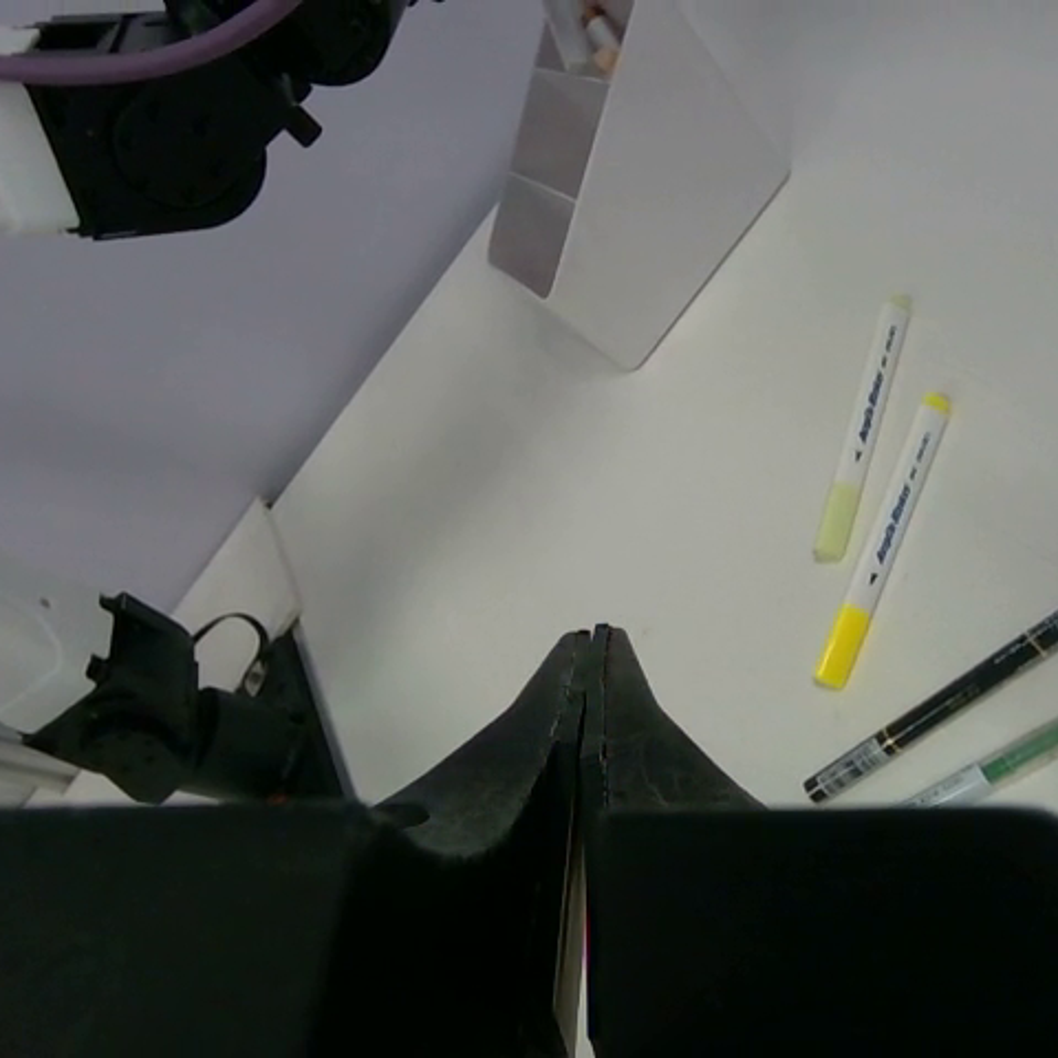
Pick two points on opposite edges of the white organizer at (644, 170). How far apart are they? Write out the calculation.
True span ≈ 14.6 cm
Opposite edges: (523, 285), (706, 53)
Apparent span = √((706 - 523)² + (285 - 53)²) = 295 px
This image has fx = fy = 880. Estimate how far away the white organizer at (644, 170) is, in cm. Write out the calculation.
Depth = focal length × true span / apparent span = 880 × 14.6 / 295 = 43.6 cm
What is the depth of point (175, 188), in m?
0.29
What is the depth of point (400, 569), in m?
0.56
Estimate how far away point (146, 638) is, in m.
0.46
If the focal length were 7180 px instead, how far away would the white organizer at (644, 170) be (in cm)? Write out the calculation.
Depth = focal length × true span / apparent span = 7180 × 14.6 / 295 = 355.3 cm
